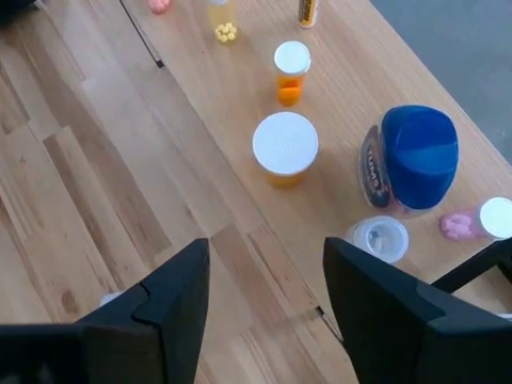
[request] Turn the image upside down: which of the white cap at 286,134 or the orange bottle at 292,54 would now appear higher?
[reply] the white cap
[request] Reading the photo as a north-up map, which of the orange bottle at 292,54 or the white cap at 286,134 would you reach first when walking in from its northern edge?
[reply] the orange bottle
